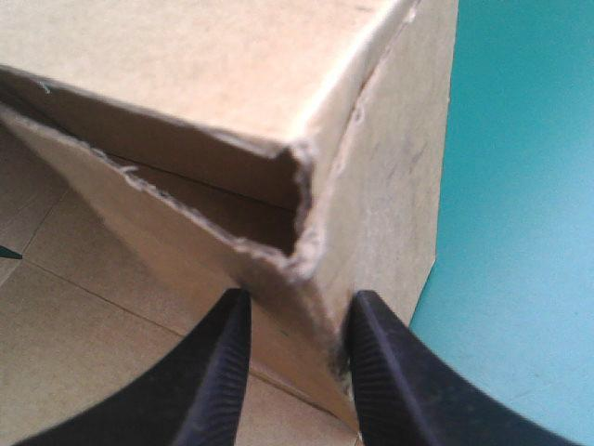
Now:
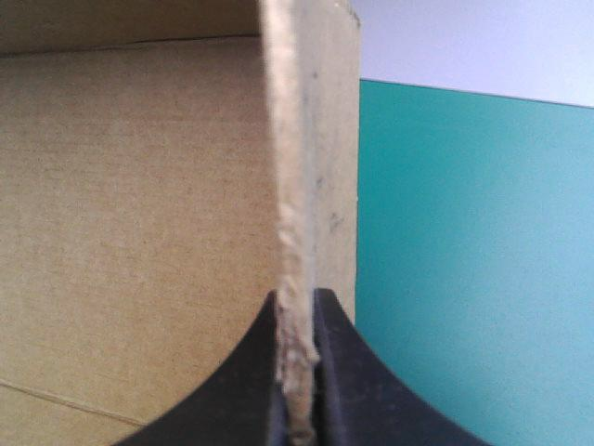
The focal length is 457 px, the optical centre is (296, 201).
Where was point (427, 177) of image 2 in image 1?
[511, 67]
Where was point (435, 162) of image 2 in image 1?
[529, 53]
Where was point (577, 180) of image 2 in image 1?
out of view
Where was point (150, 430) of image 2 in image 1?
on the gripper
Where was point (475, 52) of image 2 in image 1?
out of view
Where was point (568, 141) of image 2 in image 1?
out of view
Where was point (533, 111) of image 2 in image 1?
out of view
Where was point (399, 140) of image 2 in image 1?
[483, 19]
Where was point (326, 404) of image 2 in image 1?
on the gripper
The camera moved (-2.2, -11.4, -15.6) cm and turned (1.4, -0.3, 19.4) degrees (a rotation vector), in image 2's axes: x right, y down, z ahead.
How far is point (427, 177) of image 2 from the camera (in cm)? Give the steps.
Match in image 1: (511, 67)
Lens distortion: small
Without the rotation = (511, 67) rotated by (-1.4, 0.3, -19.4) degrees = (457, 15)
Shift in y = 15 - 177 = -162 px
Pixels from centre = 15 - 201 = -186 px
Depth = (focal length * move down - pixels from centre * move ahead) / shift = (457 * (-11.4) - (-186) * (-15.6)) / (-162) = (-5209.8 - 2901.6) / (-162) = -8111.4 / (-162) = 50.1 cm
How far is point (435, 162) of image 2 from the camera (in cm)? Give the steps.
Match in image 1: (529, 53)
Lens distortion: small
Without the rotation = (529, 53) rotated by (-1.4, 0.3, -19.4) degrees = (470, -4)
Shift in y = -4 - 162 = -166 px
Pixels from centre = -4 - 201 = -205 px
Depth = (focal length * move down - pixels from centre * move ahead) / shift = (457 * (-11.4) - (-205) * (-15.6)) / (-166) = (-5209.8 - 3198) / (-166) = -8407.8 / (-166) = 50.6 cm
